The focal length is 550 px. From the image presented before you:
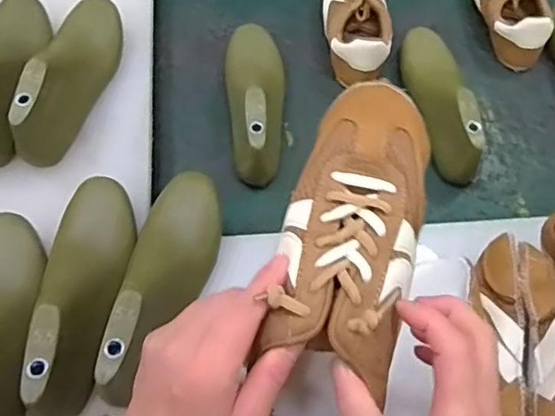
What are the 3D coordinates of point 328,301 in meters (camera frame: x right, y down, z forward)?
(0.027, 0.048, 0.287)

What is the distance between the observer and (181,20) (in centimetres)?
77.4

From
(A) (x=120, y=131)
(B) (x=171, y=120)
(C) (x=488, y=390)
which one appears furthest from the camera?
(B) (x=171, y=120)

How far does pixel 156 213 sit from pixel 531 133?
0.500m

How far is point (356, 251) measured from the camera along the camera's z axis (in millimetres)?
297

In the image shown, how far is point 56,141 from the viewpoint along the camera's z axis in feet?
1.950

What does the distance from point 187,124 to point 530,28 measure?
465 millimetres

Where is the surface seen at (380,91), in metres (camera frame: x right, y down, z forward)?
(0.062, -0.070, 0.327)

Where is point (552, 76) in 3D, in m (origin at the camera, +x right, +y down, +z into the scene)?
(0.376, -0.180, 0.745)

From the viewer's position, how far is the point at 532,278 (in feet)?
1.573

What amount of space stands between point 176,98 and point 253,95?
146 millimetres

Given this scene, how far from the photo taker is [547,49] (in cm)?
75.0

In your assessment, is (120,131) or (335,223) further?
(120,131)

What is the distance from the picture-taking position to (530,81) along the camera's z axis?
2.468 feet

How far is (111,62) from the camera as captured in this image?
65.9cm

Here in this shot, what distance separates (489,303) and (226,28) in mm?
516

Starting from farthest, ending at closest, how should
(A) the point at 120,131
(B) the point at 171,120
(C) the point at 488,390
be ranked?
(B) the point at 171,120 > (A) the point at 120,131 > (C) the point at 488,390

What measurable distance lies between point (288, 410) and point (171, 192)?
27.6 cm

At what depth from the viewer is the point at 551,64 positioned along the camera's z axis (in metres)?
0.747

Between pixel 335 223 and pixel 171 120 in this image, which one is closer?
pixel 335 223

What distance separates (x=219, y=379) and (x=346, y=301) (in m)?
0.074

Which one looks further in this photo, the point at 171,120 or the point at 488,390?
the point at 171,120

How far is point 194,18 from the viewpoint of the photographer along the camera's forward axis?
2.553 ft
